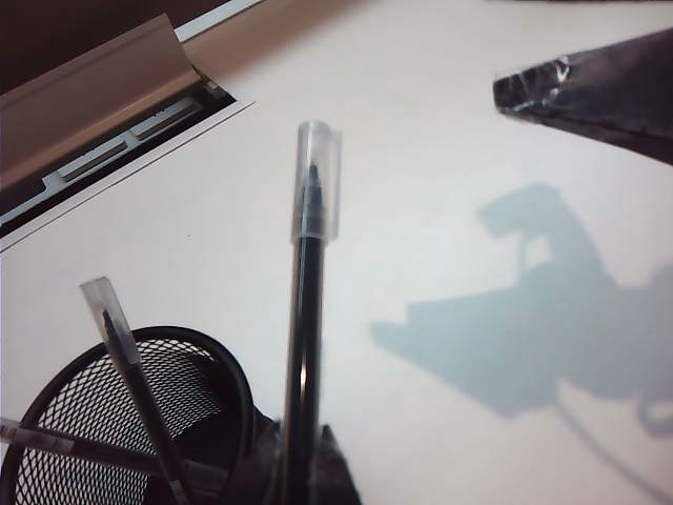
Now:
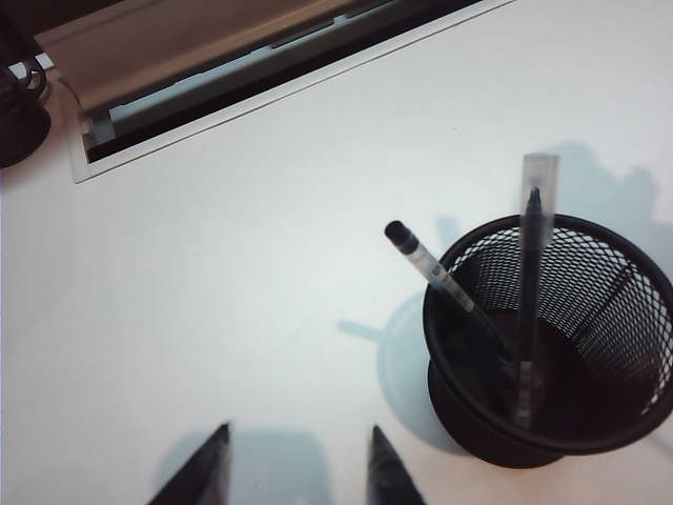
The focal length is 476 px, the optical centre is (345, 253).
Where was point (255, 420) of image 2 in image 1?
out of view
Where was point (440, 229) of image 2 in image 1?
hidden
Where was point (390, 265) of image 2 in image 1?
hidden
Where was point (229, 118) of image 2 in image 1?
out of view
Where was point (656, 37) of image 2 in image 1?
[366, 116]
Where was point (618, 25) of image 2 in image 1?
[335, 113]
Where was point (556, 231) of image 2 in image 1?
[159, 344]
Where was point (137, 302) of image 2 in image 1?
out of view
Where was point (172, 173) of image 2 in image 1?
out of view
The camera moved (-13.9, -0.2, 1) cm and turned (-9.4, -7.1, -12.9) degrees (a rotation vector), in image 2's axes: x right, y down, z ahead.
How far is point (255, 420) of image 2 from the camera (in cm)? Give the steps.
Match in image 1: out of view, so can't triangulate
Depth by eye ≈ 26.5 cm
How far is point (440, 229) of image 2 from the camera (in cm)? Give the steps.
Match in image 1: hidden, so can't triangulate
Depth by eye ≈ 30.8 cm
